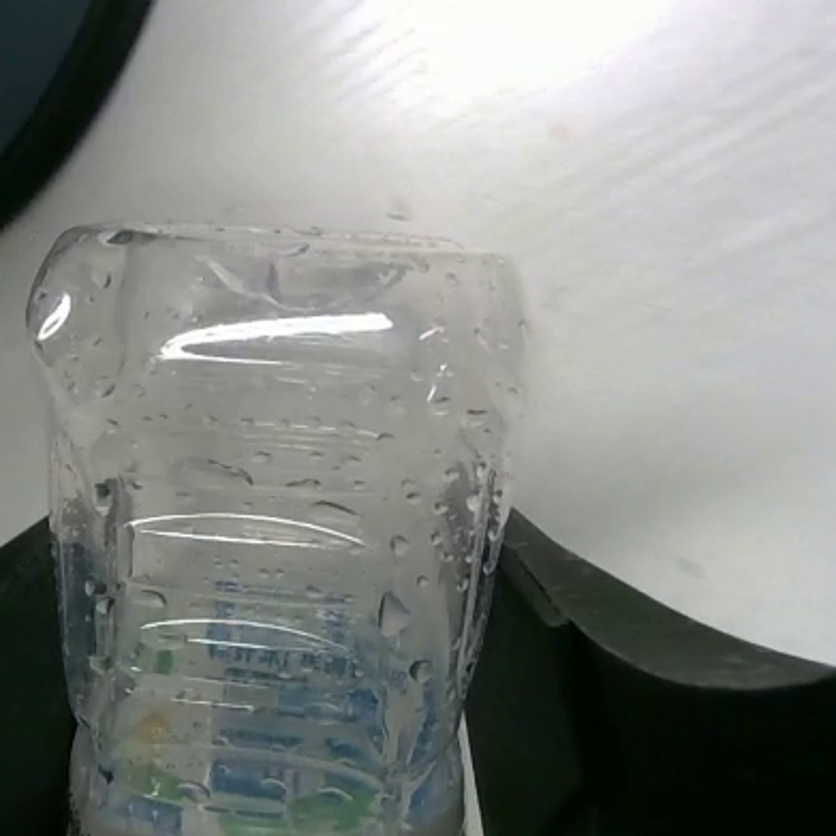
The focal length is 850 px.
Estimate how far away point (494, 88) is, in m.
0.16
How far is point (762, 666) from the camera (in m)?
0.07
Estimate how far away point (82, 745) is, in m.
0.10
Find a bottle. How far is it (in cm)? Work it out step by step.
Location: (285, 409)
Edges: (58, 559), (497, 559)
Size in pixels = 497 - 58 = 439 px
Real size ≈ 5.5 cm
Distance from the camera = focal length · real size / size in pixels = 850 · 5.5 / 439 = 10.6 cm
